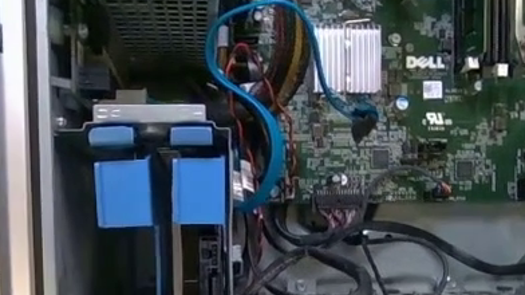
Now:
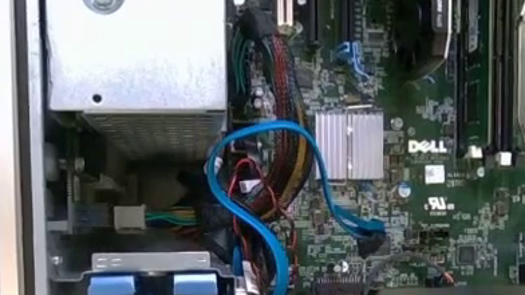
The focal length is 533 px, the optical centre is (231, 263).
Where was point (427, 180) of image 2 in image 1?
[425, 95]
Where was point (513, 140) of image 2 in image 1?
[511, 54]
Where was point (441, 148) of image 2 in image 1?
[439, 64]
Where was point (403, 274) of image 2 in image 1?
[402, 188]
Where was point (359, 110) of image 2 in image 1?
[357, 24]
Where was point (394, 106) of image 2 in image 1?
[392, 22]
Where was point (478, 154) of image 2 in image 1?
[475, 65]
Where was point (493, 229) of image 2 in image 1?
[491, 145]
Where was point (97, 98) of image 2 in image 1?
out of view
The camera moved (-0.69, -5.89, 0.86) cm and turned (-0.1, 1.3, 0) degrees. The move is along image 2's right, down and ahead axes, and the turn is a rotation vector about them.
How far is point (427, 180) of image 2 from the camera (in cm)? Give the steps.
Match in image 1: (425, 95)
Lens distortion: small
Without the rotation = (425, 95) rotated by (0.1, -1.3, 0) degrees = (412, 95)
Shift in y = 95 - 180 = -85 px
Pixels from centre = 95 - 263 = -168 px
Depth = (focal length * move down - pixels from centre * move ahead) / shift = (533 * (-5.89) - (-168) * 0.86) / (-85) = (-3139.37 - (-144.48)) / (-85) = -2994.89 / (-85) = 35.2 cm
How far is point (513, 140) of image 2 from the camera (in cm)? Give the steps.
Match in image 1: (511, 54)
Lens distortion: small
Without the rotation = (511, 54) rotated by (0.1, -1.3, 0) degrees = (496, 55)
Shift in y = 55 - 140 = -85 px
Pixels from centre = 55 - 263 = -208 px
Depth = (focal length * move down - pixels from centre * move ahead) / shift = (533 * (-5.89) - (-208) * 0.86) / (-85) = (-3139.37 - (-178.88)) / (-85) = -2960.49 / (-85) = 34.8 cm
